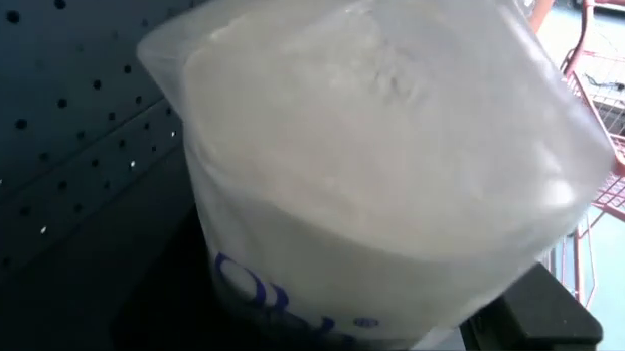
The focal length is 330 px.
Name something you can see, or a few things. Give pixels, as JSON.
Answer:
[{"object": "red wire cart", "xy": [601, 95]}, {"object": "white pack", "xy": [378, 166]}]

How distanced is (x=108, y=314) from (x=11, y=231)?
7.7 centimetres

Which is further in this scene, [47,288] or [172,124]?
[172,124]

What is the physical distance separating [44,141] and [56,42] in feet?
0.194

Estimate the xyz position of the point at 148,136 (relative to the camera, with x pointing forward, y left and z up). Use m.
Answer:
(0.270, 0.135, 0.032)

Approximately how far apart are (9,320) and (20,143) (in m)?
0.105

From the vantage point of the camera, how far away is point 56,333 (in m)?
0.192

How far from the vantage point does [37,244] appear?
0.216m

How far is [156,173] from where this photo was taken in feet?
0.921

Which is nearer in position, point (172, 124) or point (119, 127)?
point (119, 127)

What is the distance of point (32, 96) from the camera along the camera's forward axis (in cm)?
18.7

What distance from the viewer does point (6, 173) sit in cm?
18.8

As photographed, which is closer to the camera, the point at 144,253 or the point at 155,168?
the point at 144,253

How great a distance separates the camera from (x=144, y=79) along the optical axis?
0.817 ft

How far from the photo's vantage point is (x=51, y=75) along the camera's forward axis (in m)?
0.193

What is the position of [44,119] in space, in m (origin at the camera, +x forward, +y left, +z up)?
(0.196, 0.161, 0.034)

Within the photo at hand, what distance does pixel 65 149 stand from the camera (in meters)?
0.213

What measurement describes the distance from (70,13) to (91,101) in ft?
0.171
